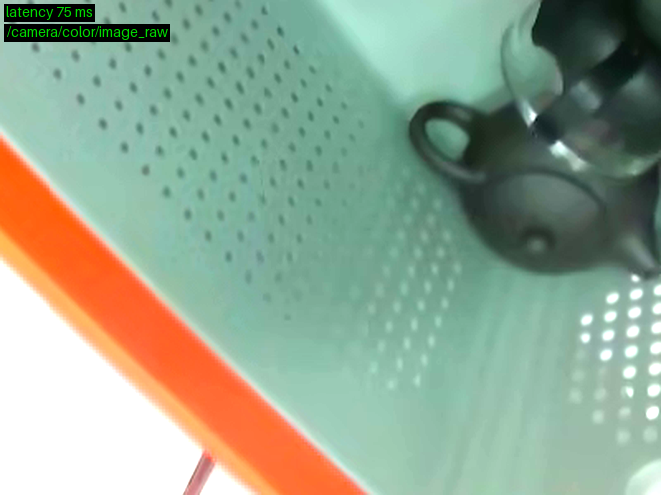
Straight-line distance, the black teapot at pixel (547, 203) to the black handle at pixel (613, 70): 3.1 in.
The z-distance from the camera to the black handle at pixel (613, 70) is 12.5 in.
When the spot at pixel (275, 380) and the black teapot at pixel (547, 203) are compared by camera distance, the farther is the black teapot at pixel (547, 203).
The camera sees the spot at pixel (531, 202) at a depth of 15.2 in.
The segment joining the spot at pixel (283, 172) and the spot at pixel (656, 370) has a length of 6.1 in.
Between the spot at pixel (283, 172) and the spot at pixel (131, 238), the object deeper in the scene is the spot at pixel (283, 172).
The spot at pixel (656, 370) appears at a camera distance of 14.5 in.
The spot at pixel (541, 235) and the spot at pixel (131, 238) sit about 6.6 in from each other.
